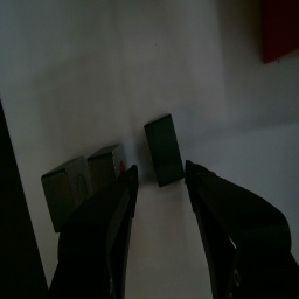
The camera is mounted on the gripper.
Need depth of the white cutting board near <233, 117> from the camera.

168 mm

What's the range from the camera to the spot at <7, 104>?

172 mm

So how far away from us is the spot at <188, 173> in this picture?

135 mm

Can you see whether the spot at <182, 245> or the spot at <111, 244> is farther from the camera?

the spot at <182, 245>

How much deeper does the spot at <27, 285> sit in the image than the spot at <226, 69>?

31 mm

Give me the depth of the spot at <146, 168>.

175 mm

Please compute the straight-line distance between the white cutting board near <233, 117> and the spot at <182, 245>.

107 mm

